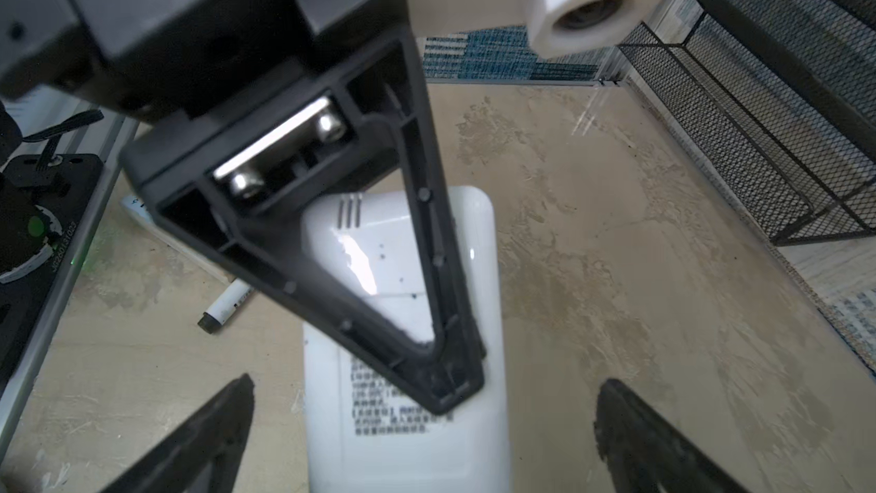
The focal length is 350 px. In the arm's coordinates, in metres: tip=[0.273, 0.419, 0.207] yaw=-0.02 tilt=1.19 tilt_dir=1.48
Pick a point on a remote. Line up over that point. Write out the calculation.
Remote: at (401, 458)
Spot straight below the gripper: (421, 405)
Gap right in the image ≈ -0.005 m
Gap up in the image ≈ -0.011 m
Image right, in the arm's axes = (cos(yaw), sin(yaw)) = (cos(-0.02), sin(-0.02)) = (1.000, -0.020)
Image up, in the arm's axes = (-sin(yaw), cos(yaw)) = (0.020, 1.000)
Move = gap right * image right + gap up * image up = -0.005 * (1.000, -0.020) + (-0.011) * (0.020, 1.000) = (-0.005, -0.011) m
Target = tip + move = (0.273, 0.419) + (-0.005, -0.011) = (0.268, 0.408) m
Length of the move = sqrt((-0.005)^2 + (-0.011)^2) = 0.012 m
Lined up before the move (within 0.02 m)? 0.012 < 0.02, so yes
